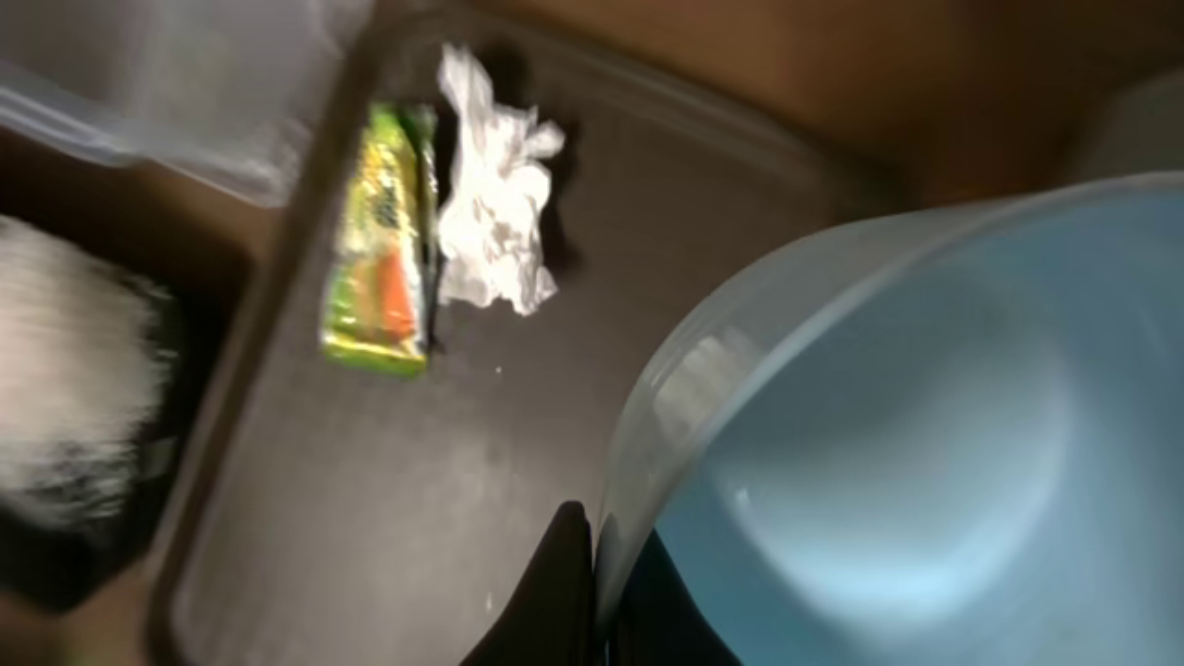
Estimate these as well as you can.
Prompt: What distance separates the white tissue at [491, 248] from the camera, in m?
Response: approx. 0.282 m

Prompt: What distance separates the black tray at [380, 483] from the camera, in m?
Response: approx. 0.325 m

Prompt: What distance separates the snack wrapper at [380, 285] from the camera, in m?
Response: approx. 0.308 m

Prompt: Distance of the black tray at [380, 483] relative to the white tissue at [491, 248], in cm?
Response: approx. 14.6 cm

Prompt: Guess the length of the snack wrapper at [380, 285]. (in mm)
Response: approx. 130 mm

